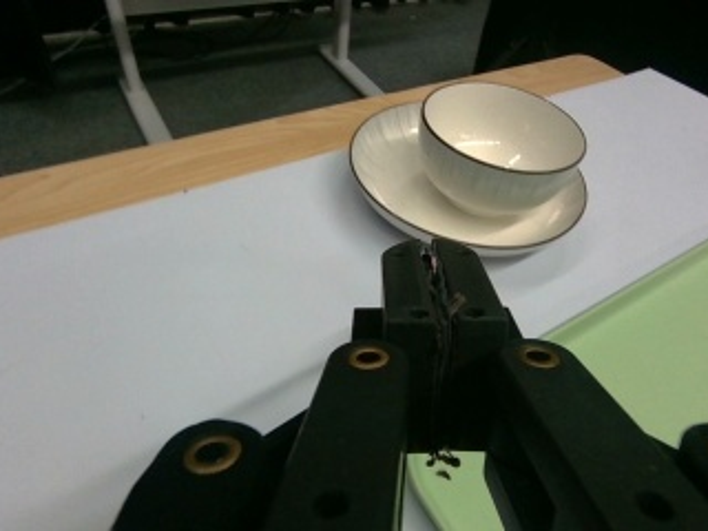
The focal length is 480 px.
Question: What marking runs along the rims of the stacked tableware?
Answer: A thin dark line runs along the rims.

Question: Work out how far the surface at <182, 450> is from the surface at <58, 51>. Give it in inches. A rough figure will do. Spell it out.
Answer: eighty-three inches

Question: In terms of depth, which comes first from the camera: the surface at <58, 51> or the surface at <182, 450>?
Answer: the surface at <182, 450>

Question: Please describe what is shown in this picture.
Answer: A black gripper with its jaws closed is positioned over a white-covered table, on which a pale bowl rests in a wider shallow dish near a light green flat item.

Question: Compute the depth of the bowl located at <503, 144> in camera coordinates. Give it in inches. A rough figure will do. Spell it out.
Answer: fifteen inches

